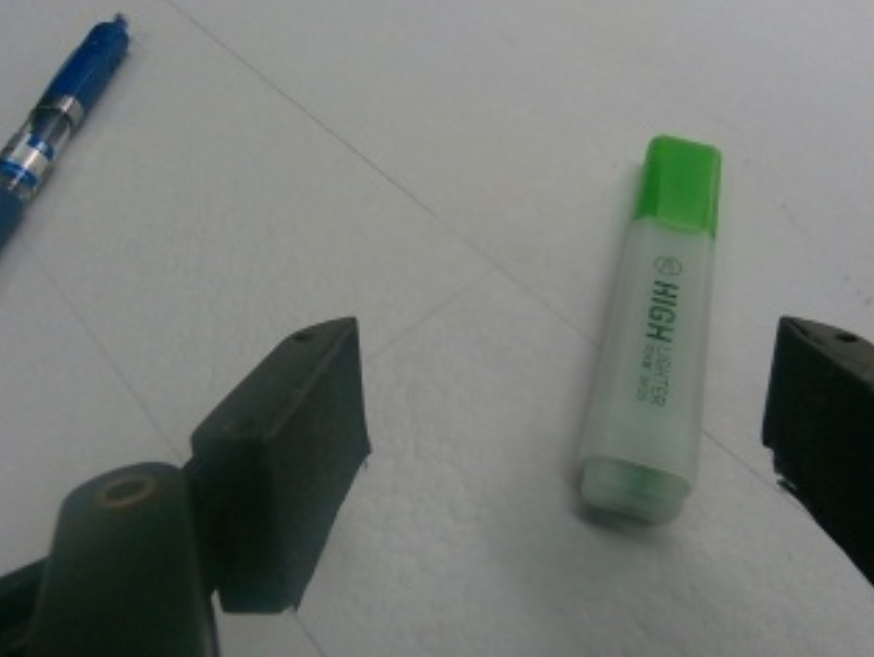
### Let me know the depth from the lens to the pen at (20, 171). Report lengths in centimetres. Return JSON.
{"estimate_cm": 17.1}

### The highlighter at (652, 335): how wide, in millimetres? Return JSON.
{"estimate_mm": 25}

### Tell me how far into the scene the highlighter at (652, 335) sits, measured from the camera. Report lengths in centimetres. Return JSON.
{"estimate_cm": 14.6}

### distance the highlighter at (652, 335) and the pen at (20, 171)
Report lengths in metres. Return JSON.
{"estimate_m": 0.182}

